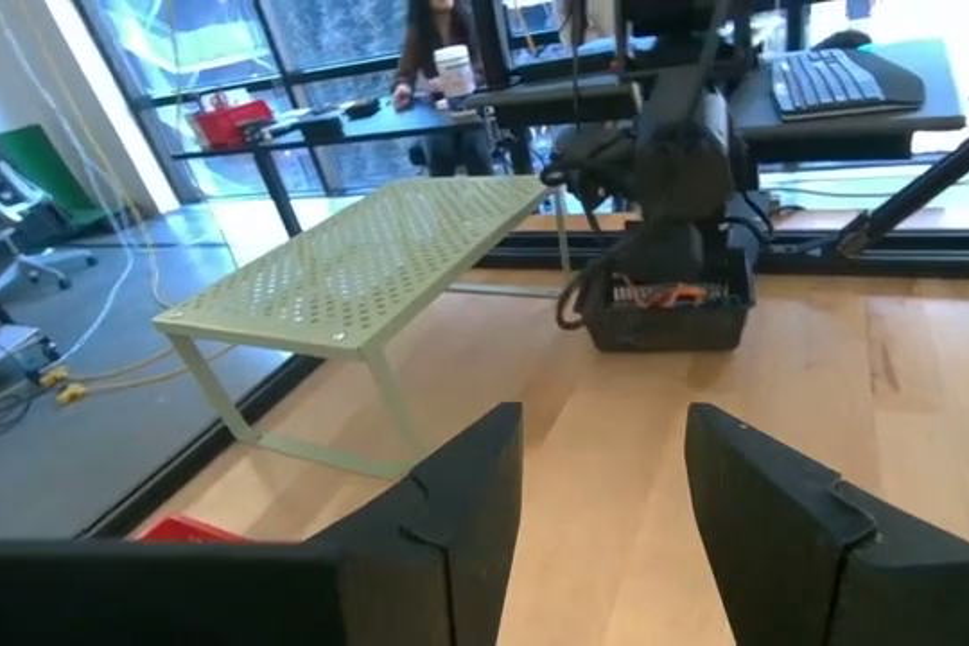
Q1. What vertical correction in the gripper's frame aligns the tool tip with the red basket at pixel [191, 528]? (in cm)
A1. down by 19 cm

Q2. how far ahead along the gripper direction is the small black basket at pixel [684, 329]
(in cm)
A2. 38 cm

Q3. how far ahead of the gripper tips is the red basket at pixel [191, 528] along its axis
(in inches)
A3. 8 in

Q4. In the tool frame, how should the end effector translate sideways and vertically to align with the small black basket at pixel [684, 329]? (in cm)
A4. right by 11 cm and down by 12 cm

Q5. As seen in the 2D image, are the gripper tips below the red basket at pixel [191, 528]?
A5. no

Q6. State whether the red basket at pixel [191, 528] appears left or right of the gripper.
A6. left

